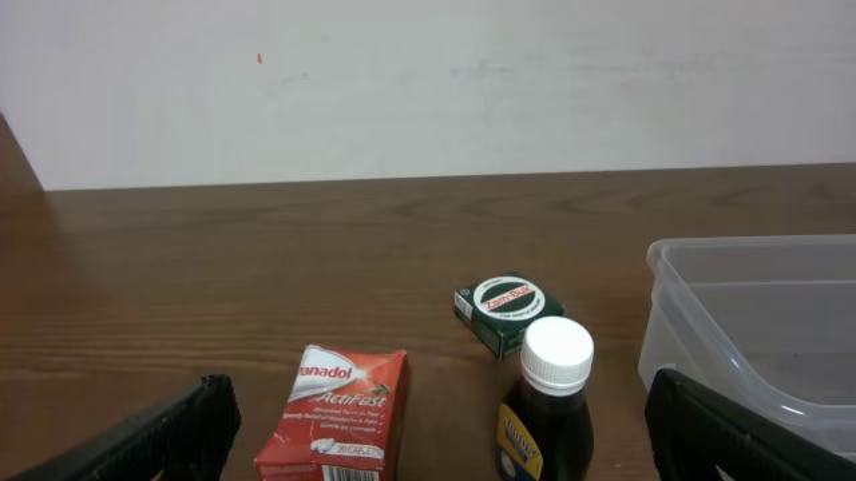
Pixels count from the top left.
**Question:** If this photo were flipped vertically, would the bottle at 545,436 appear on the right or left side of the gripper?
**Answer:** right

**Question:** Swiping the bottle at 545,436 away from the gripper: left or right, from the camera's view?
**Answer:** right

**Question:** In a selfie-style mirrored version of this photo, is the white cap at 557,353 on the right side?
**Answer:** no

